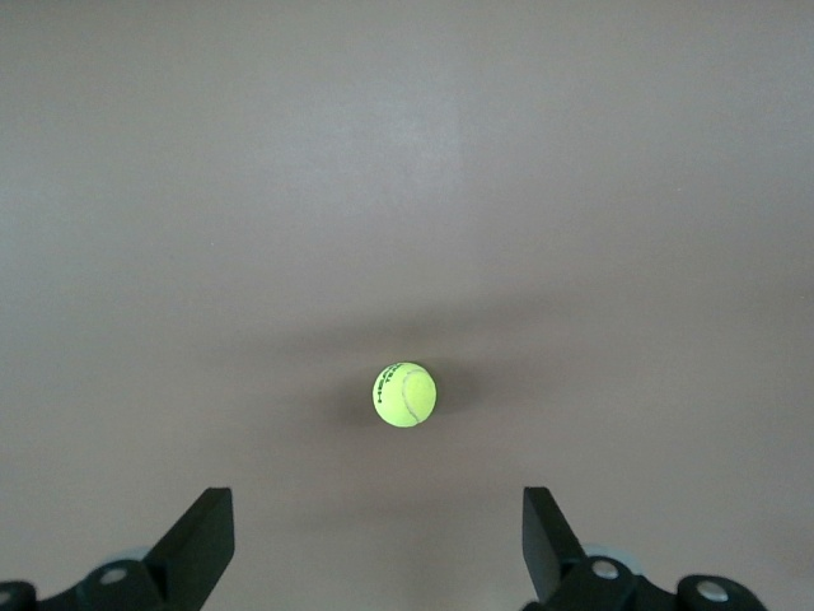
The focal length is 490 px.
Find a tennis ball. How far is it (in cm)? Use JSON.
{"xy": [405, 396], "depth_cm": 48.6}
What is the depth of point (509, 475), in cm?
56.3
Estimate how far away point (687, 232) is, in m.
0.514
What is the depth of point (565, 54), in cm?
47.7
